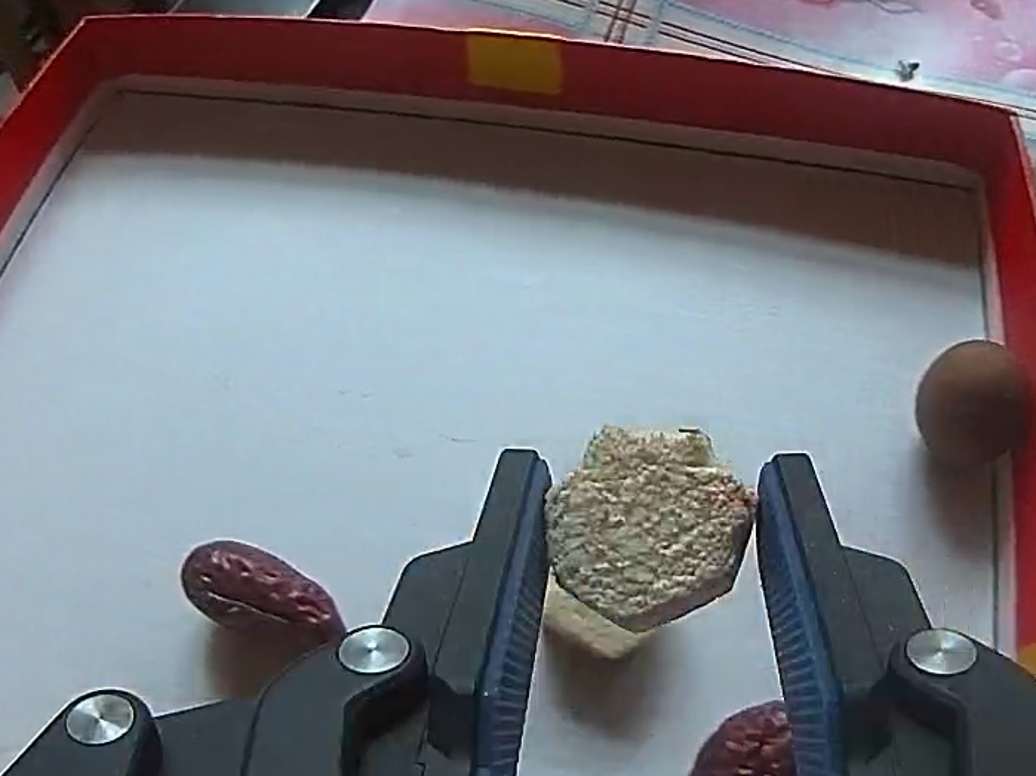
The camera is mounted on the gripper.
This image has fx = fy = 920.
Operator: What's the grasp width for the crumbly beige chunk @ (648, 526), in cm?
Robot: 2.5
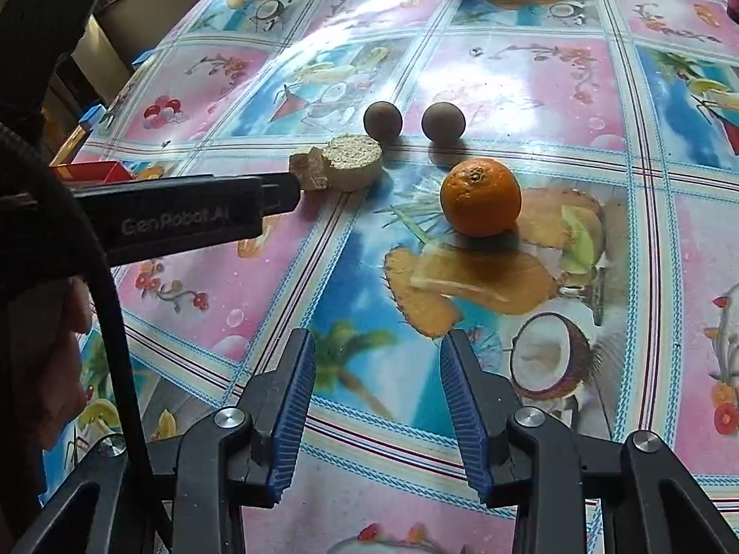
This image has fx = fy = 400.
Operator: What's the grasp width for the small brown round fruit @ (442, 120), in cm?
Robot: 2.2
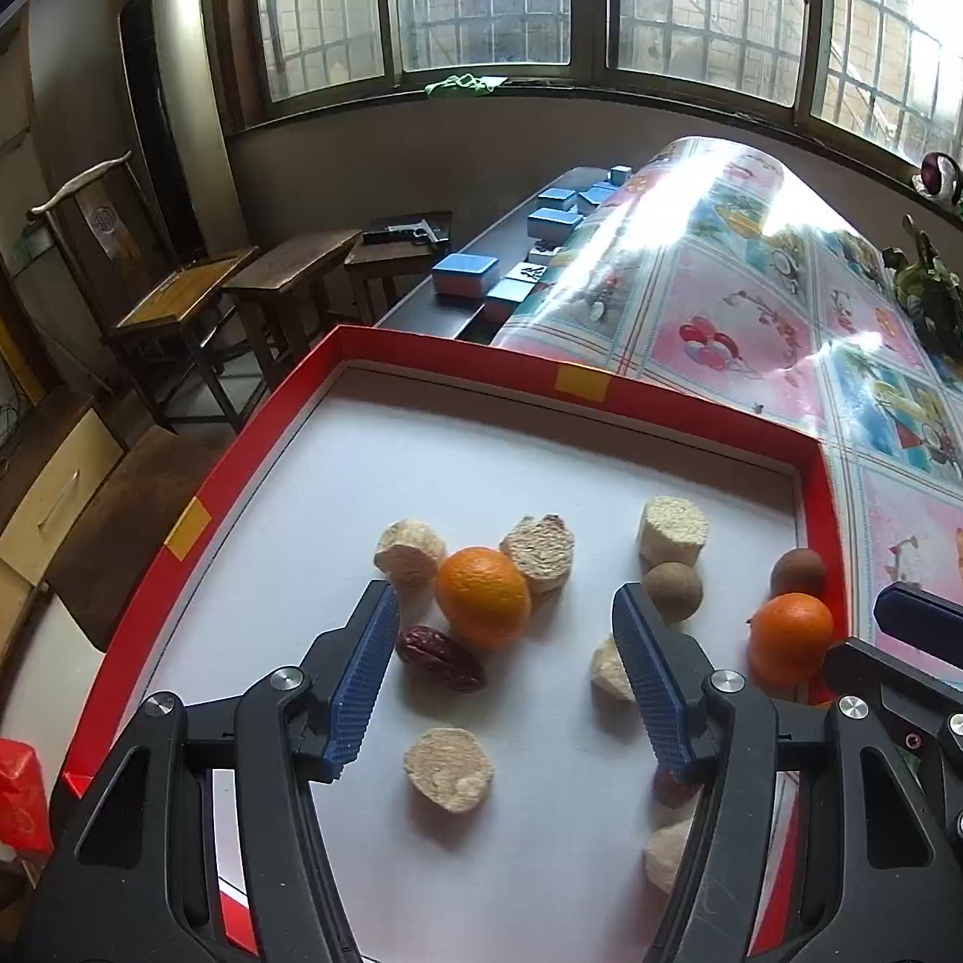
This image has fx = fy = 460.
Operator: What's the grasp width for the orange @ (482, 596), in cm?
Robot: 2.6
